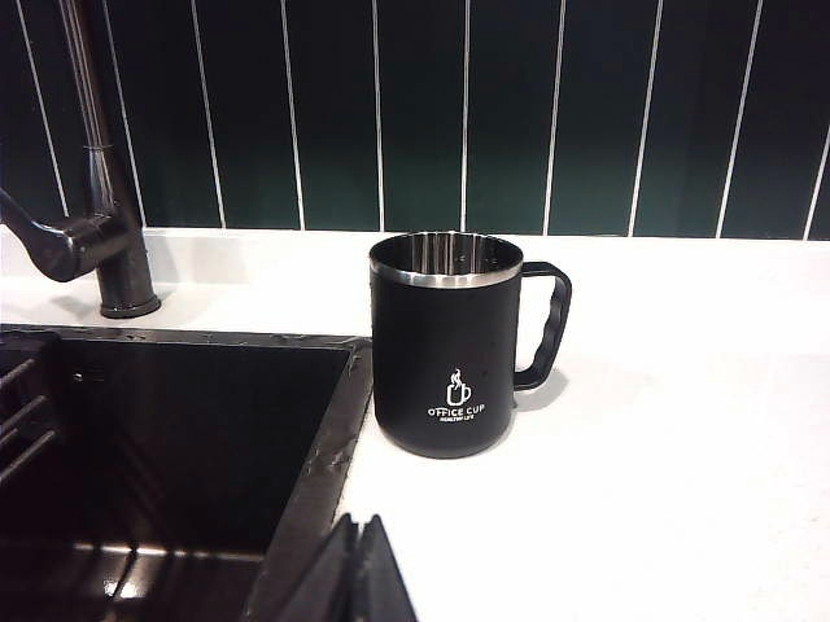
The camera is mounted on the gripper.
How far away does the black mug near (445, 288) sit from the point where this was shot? I'd estimate 28.7 cm.
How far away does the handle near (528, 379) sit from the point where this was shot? I'd estimate 35.7 cm.
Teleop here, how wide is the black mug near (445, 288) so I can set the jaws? The black mug near (445, 288): about 11.3 cm.
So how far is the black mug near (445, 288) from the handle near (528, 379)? Best guess: 10.3 cm.
